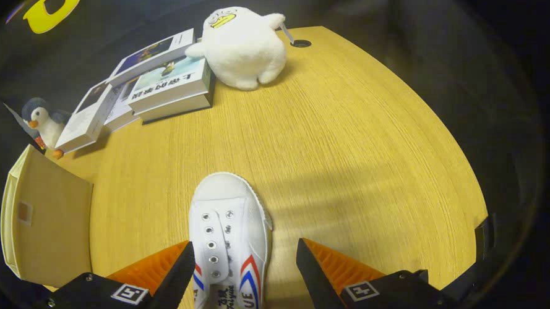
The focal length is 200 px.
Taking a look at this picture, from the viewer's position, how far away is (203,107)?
0.36m

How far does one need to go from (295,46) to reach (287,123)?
0.31 m

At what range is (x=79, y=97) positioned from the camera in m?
0.55

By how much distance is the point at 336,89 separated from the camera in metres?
0.35

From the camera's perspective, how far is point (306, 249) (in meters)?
0.13

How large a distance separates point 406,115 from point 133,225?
1.682ft

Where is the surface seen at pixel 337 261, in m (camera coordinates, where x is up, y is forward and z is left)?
(-0.075, 0.107, -0.042)

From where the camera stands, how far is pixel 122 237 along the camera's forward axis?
0.760 ft

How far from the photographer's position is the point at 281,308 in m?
0.17

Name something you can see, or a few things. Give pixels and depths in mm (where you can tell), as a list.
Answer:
- white plush duck (242, 47): 296 mm
- small penguin toy (41, 121)
- table (369, 152): 274 mm

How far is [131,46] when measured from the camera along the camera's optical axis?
0.50 m

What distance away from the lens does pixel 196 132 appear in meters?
0.33

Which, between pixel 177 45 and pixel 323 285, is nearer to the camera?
pixel 323 285

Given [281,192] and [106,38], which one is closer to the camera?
[281,192]

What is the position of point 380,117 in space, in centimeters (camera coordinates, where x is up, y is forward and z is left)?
(7.3, 30.9, -18.2)

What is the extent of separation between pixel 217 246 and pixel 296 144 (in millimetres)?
191

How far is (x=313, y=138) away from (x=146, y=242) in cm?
30.7
